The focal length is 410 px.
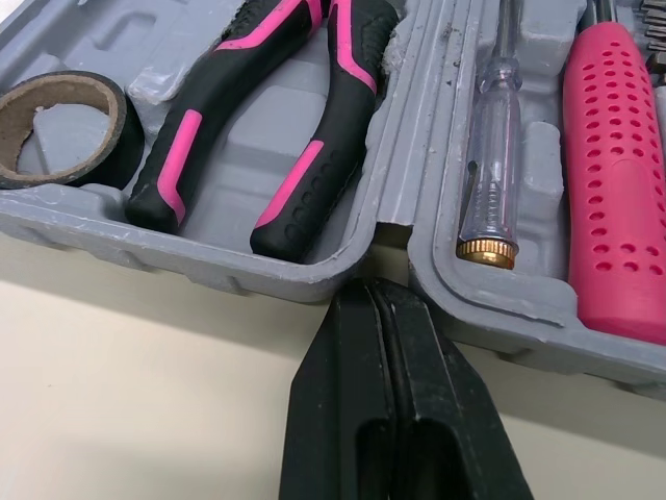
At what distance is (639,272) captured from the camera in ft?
0.260

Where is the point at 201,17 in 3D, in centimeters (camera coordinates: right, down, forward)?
(-4.2, -7.2, 12.6)

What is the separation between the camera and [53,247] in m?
0.104

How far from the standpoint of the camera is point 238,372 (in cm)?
9.0

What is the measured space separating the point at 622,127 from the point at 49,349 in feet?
0.475

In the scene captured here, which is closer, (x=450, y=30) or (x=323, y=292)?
(x=323, y=292)

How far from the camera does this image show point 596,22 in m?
0.125

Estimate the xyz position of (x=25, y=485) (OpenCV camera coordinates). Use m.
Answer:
(-0.062, 0.047, 0.081)

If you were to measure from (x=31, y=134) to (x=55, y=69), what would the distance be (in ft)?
0.070

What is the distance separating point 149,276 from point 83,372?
0.025 meters

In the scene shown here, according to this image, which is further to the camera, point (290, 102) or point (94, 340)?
point (290, 102)

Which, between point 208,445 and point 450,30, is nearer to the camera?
point 208,445

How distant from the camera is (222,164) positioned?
11.0cm

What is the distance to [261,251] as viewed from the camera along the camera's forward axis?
0.086m

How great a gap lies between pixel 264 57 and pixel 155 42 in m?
0.043

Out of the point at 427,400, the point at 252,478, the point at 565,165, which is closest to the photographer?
the point at 427,400

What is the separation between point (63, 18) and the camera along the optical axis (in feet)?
0.413

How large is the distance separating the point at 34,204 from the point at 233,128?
51mm

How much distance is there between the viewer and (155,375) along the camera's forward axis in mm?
90

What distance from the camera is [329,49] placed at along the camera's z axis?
0.391 ft

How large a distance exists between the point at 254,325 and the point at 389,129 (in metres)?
0.056

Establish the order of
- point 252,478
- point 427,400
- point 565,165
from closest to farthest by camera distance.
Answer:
point 427,400 < point 252,478 < point 565,165

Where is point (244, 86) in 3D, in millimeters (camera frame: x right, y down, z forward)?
(-26, -46, 115)
